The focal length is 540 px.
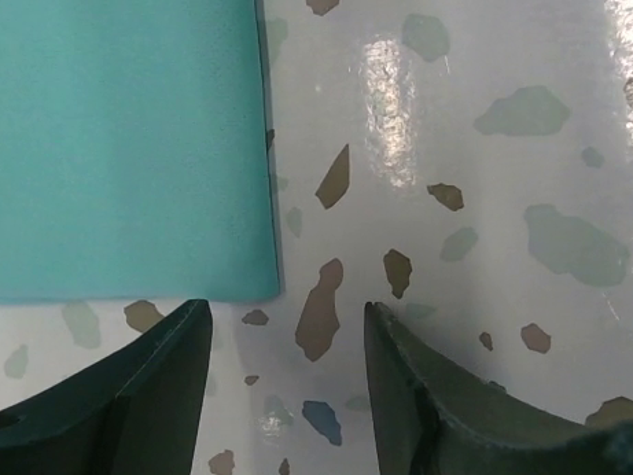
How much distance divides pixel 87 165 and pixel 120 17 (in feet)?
0.153

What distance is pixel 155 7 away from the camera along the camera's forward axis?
154mm

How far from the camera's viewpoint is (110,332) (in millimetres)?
184

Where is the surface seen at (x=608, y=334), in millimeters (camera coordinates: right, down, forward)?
(74, 24, 135)

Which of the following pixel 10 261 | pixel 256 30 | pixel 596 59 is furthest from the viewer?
pixel 10 261

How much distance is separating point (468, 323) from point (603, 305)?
0.110ft

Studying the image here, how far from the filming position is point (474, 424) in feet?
0.229

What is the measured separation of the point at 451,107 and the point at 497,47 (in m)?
0.019

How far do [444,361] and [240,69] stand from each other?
3.92 inches

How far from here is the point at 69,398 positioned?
0.082 meters

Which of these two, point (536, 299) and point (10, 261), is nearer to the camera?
point (536, 299)

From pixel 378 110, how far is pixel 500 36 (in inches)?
1.42

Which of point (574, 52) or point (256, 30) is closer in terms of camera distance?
point (574, 52)

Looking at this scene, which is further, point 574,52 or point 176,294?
point 176,294

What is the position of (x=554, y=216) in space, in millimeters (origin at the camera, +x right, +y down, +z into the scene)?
(60, -5, 135)

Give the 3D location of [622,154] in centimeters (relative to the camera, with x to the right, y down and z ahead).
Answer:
(7.5, -2.0, 12.9)

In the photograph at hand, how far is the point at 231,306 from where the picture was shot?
16.8 centimetres

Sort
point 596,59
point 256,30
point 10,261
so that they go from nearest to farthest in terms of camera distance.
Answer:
point 596,59 → point 256,30 → point 10,261

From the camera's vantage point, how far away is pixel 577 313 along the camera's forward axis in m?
0.136

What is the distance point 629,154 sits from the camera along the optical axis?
0.128 meters

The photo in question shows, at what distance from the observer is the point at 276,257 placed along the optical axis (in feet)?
0.527

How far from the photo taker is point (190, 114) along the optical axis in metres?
0.156

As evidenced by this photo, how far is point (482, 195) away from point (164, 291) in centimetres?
10.0
